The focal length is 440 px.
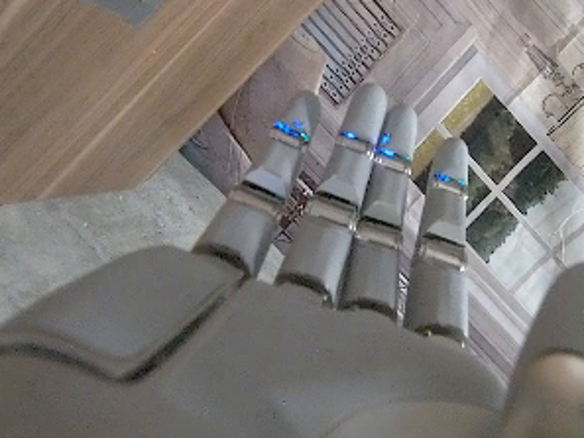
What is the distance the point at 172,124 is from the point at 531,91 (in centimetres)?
47.7

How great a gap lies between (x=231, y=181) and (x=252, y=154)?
52 millimetres

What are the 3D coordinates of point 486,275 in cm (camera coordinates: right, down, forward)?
(29.5, 8.1, 61.6)

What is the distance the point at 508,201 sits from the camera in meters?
0.591

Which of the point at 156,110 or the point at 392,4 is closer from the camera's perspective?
the point at 156,110

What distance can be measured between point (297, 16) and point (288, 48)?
0.195ft

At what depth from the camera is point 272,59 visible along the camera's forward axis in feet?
2.063

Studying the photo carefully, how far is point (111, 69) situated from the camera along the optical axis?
0.420m

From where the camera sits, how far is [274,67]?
629mm

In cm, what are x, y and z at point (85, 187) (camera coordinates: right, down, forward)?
(-22.6, -3.4, 56.7)

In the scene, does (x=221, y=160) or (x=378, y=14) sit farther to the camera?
(x=221, y=160)

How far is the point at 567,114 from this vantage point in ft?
1.758

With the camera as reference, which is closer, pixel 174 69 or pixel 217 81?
pixel 174 69

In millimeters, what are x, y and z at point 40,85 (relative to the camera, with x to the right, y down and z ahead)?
(-183, -94, 381)

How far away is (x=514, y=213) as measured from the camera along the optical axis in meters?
0.591

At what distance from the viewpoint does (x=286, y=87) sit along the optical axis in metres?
0.631

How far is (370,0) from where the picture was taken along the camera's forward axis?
595mm

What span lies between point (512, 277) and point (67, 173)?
57.8 cm

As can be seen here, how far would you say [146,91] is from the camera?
1.595 feet

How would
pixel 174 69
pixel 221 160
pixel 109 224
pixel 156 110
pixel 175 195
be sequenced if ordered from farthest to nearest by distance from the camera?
1. pixel 175 195
2. pixel 221 160
3. pixel 109 224
4. pixel 156 110
5. pixel 174 69

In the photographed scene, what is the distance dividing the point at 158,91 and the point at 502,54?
438mm

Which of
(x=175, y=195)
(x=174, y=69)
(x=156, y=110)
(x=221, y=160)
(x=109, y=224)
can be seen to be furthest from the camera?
(x=175, y=195)

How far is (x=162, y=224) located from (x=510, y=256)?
1.656 ft
